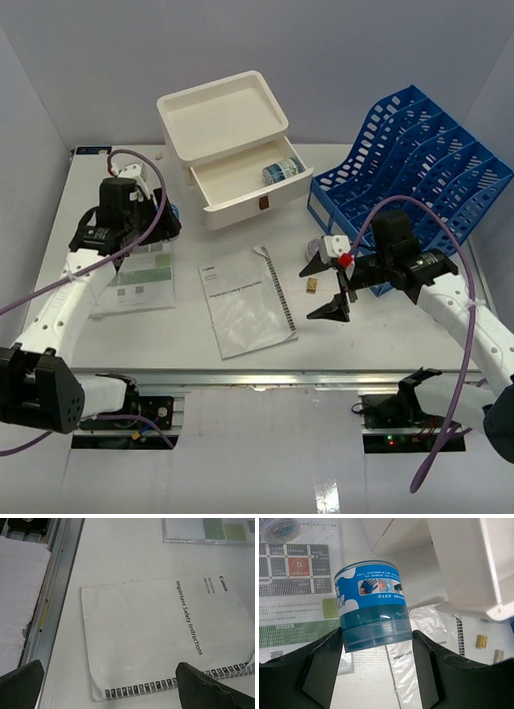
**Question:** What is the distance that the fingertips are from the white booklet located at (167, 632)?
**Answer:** About 22.8 centimetres

